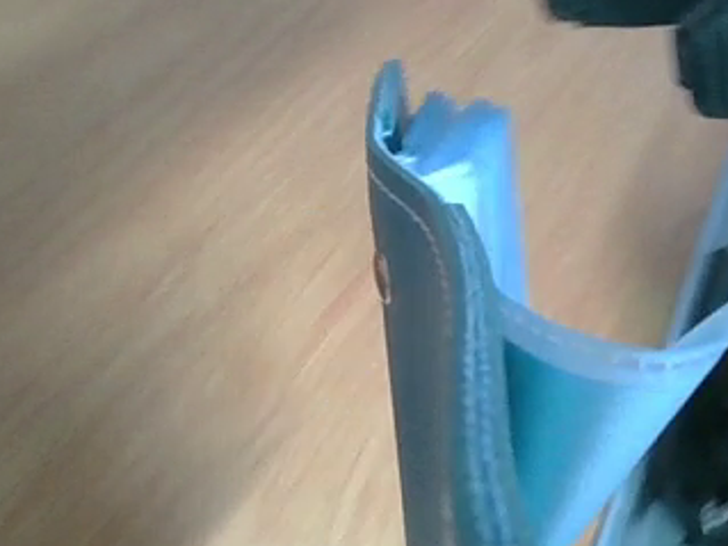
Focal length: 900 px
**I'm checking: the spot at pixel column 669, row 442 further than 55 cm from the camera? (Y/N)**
N

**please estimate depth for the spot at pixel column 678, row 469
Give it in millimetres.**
around 362 mm

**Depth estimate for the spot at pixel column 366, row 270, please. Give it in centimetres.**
around 31.8 cm

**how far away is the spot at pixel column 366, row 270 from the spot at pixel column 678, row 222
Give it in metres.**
around 0.245 m

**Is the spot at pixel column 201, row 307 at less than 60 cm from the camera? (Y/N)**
Y

